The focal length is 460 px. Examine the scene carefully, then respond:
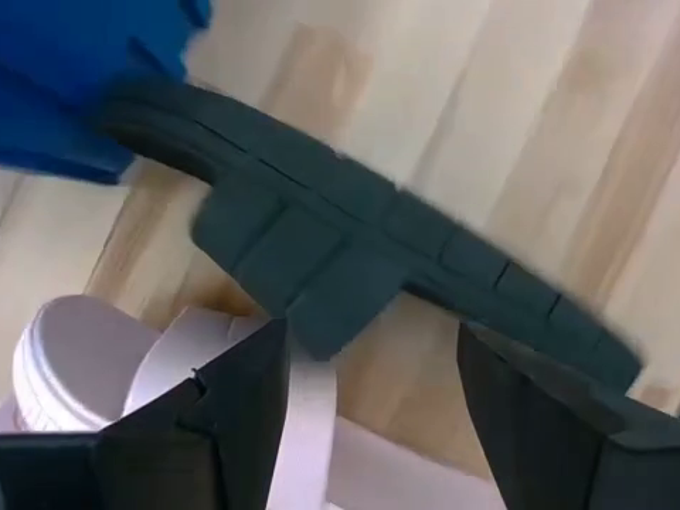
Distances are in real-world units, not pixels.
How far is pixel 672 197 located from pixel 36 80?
0.298 metres

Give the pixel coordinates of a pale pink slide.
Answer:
(146, 376)

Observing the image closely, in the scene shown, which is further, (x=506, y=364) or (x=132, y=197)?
(x=132, y=197)

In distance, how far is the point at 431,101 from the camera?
24.0 centimetres

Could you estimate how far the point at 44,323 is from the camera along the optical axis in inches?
6.80

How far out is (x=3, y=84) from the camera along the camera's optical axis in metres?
0.138

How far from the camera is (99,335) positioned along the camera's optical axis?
0.183 m

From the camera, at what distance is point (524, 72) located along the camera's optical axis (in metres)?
0.242

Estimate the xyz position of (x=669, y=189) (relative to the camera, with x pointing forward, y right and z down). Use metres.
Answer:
(0.248, 0.178, -0.036)

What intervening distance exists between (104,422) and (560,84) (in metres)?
0.259

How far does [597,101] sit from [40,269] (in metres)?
0.307

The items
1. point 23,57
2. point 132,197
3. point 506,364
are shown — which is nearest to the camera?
point 506,364

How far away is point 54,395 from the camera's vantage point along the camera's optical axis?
0.149m

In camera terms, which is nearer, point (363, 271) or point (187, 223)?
point (363, 271)

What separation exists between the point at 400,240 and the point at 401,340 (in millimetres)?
104

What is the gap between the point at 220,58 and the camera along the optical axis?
0.235 meters

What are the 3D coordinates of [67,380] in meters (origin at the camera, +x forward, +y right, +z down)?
(0.153, -0.092, 0.042)

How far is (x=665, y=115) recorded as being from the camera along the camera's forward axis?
24.6 cm
